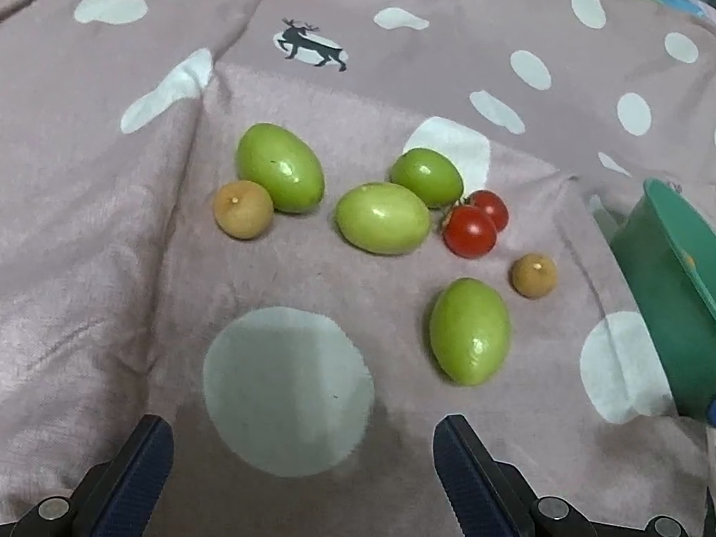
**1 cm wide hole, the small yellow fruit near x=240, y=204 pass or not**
No.

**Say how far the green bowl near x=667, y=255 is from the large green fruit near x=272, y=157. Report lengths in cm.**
24.3

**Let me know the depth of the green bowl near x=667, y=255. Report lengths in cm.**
19.9

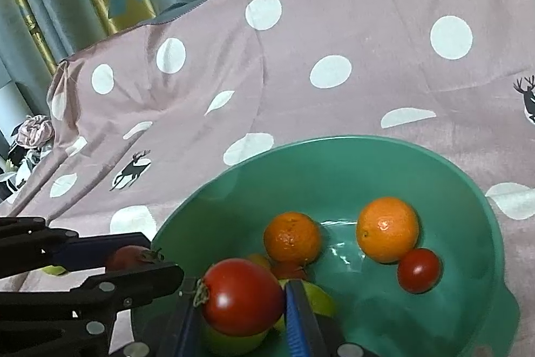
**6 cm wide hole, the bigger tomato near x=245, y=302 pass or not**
Yes.

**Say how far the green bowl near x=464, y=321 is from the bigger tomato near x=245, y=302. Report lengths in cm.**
13.5

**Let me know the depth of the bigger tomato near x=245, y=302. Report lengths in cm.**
10.4

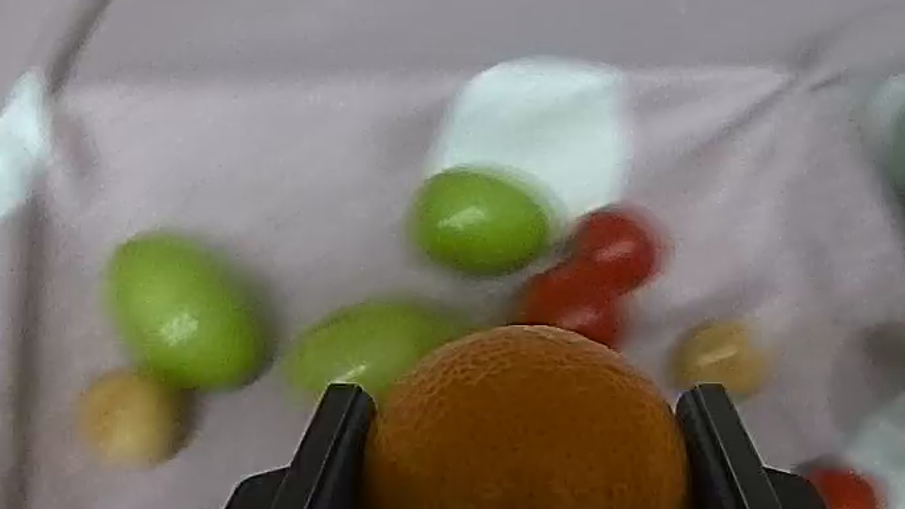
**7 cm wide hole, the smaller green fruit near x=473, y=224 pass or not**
Yes.

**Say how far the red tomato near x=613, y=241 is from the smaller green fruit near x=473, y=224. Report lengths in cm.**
4.4

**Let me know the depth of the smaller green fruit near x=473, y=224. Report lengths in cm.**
23.9

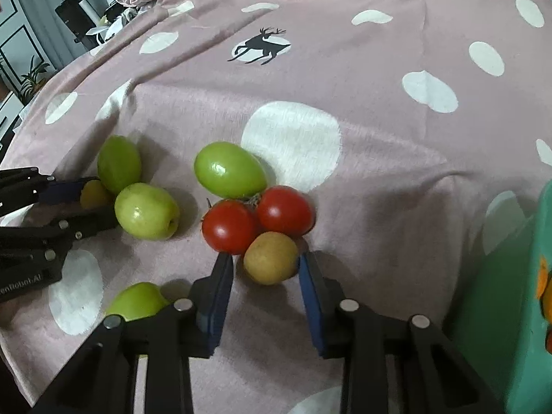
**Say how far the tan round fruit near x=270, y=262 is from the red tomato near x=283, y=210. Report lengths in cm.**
3.0

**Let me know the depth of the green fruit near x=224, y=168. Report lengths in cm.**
13.7

